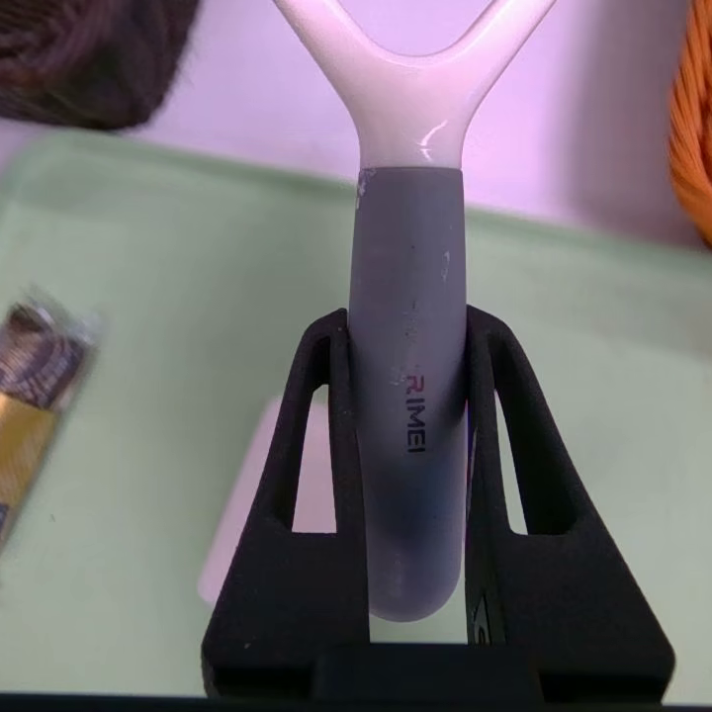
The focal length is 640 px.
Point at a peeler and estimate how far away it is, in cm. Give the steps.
Location: (407, 326)
Opposite edges: (415, 56), (415, 620)
Apparent size = 620 - 56 = 564 px
True size: about 10.0 cm
Distance from the camera = focal length * true size / apparent size = 640 * 10.0 / 564 = 11.3 cm
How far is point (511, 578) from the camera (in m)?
0.072
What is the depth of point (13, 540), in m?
0.283
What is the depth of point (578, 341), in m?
0.272
